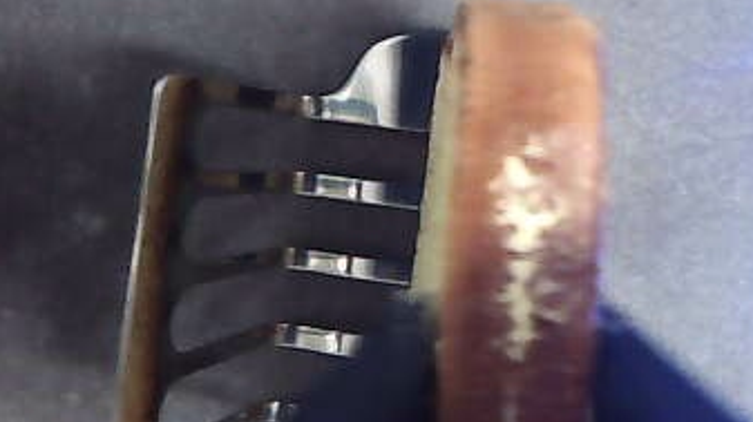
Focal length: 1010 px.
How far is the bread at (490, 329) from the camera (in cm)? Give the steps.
Physical size ≈ 1.4 cm
Opposite edges: (436, 326), (590, 335)
Apparent size = √((590 - 436)² + (335 - 326)²) = 154 px
Distance = focal length × physical size / apparent size = 1010 × 1.4 / 154 = 9.2 cm
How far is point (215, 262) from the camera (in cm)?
25.3
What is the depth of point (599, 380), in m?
0.098
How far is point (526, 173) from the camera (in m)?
0.092
